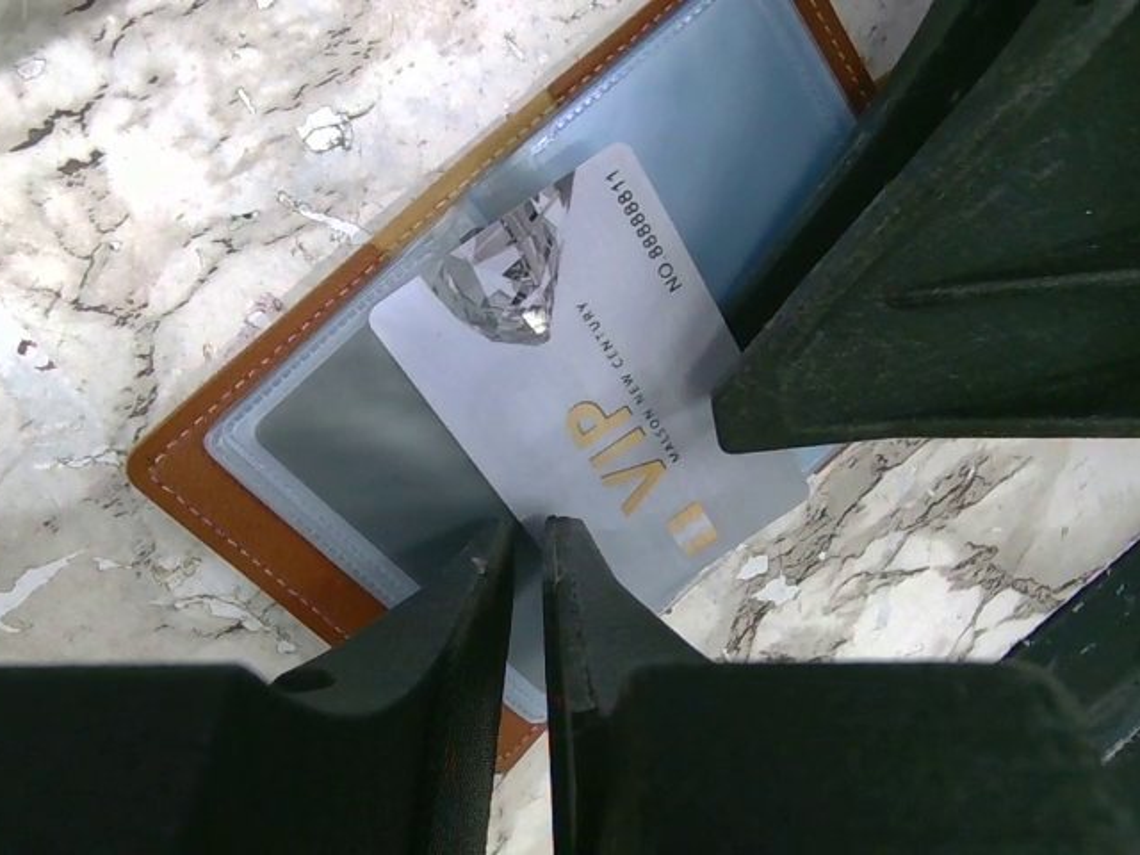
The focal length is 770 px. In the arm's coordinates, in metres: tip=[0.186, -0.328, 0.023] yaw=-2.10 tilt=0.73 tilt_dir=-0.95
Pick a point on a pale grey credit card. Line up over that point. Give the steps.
Pale grey credit card: pixel (556, 339)
Going straight down, the gripper lands at: (507, 510)
Offset right in the image ~ 0.006 m
Offset up in the image ~ 0.037 m
Image right, in the arm's axes = (cos(yaw), sin(yaw)) = (cos(-2.10), sin(-2.10)) = (-0.505, -0.863)
Image up, in the arm's axes = (-sin(yaw), cos(yaw)) = (0.863, -0.505)
Move = offset right * image right + offset up * image up = 0.006 * (-0.505, -0.863) + 0.037 * (0.863, -0.505) = (0.029, -0.024) m
Goal = tip + move = (0.186, -0.328) + (0.029, -0.024) = (0.215, -0.352) m
Distance to move = sqrt(0.029**2 + (-0.024)**2) = 0.038 m
Lined up before the move (within 0.02 m)? 0.038 >= 0.02, so no
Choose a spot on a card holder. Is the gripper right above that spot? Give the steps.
Card holder: pixel (708, 88)
Going straight down, the gripper lands at: (507, 510)
Offset right in the image ~ 0.039 m
Offset up in the image ~ 0.083 m
Image right, in the arm's axes = (cos(yaw), sin(yaw)) = (cos(-2.10), sin(-2.10)) = (-0.505, -0.863)
Image up, in the arm's axes = (-sin(yaw), cos(yaw)) = (0.863, -0.505)
Move = offset right * image right + offset up * image up = 0.039 * (-0.505, -0.863) + 0.083 * (0.863, -0.505) = (0.052, -0.076) m
Goal = tip + move = (0.186, -0.328) + (0.052, -0.076) = (0.238, -0.404) m
Distance to move = sqrt(0.052**2 + (-0.076)**2) = 0.092 m
Lined up (within 0.02 m)? 0.092 >= 0.02, so no
